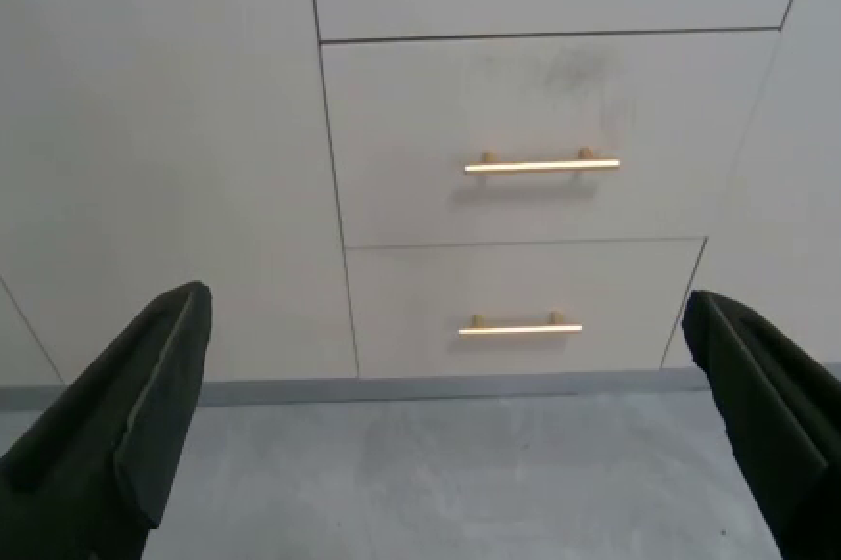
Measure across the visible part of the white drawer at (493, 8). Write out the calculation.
Real size ~ 38.5 cm
Edge pixels: (319, 8), (786, 8)
Size in pixels = 786 - 319 = 467 px
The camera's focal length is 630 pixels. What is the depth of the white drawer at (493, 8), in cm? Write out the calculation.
Distance = focal length * real size / size in pixels = 630 * 38.5 / 467 = 51.9 cm
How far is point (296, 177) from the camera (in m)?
0.61
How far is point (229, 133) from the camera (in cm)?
57.7
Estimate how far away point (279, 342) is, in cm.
77.1
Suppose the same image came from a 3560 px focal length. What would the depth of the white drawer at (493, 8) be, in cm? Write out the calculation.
Distance = focal length * real size / size in pixels = 3560 * 38.5 / 467 = 293.5 cm
